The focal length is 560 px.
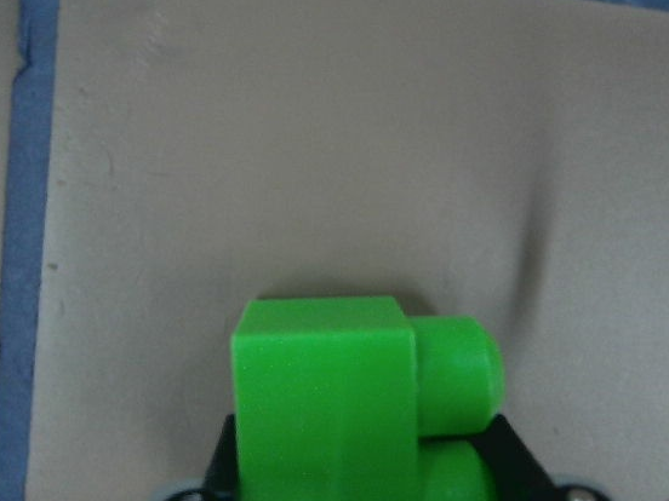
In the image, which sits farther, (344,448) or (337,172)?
(337,172)

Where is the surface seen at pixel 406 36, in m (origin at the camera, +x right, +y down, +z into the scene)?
(0.018, -0.053, 0.139)

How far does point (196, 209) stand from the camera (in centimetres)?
14.3

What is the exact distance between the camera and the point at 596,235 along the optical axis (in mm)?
149

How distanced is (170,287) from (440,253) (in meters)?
0.071

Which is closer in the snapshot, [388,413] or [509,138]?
[388,413]

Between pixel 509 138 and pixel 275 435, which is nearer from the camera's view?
pixel 275 435

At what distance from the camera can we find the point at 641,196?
148 mm

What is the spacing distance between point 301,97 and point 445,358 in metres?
0.072

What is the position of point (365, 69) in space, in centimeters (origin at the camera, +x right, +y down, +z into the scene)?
(0.8, -4.5, 13.9)

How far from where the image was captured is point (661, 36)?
0.466ft

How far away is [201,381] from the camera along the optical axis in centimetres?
15.0

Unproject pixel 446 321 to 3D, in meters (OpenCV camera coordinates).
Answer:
(0.027, 0.017, 0.137)

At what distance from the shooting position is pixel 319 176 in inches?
5.63

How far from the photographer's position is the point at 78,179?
0.140 metres

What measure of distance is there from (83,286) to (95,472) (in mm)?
52

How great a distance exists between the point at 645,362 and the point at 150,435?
0.136 m

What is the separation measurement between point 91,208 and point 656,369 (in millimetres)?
156

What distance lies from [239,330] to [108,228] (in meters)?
0.049

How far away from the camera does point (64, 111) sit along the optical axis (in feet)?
0.450

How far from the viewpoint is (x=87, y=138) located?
0.454 feet
